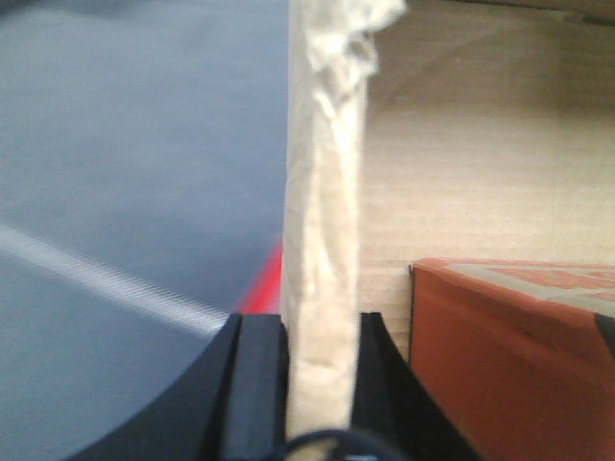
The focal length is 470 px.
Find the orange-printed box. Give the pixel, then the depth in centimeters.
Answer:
[508,354], 14.8 centimeters

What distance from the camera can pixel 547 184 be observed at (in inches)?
10.81

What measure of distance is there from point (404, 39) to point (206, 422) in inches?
9.38

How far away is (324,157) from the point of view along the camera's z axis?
0.255ft

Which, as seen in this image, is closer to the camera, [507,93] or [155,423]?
[155,423]

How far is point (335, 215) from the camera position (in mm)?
79

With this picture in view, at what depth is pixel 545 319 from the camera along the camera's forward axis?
127 mm

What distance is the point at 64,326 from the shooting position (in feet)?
1.645

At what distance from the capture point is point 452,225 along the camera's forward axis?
26.2 cm

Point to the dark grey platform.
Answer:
(126, 145)

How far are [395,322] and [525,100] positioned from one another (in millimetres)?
147

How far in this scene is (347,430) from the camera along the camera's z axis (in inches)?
2.93

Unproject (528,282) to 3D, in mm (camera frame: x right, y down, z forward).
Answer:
(77, 24, 158)

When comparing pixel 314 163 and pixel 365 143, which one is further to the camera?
pixel 365 143

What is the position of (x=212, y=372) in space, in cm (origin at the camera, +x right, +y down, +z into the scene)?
(-1.5, 3.0, 8.7)

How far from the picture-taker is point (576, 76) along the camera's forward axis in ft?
0.922

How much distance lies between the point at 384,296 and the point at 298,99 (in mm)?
175

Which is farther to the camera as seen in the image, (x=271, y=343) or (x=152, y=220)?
(x=152, y=220)

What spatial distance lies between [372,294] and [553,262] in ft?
0.349

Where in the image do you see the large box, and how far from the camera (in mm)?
[461,145], 263 mm
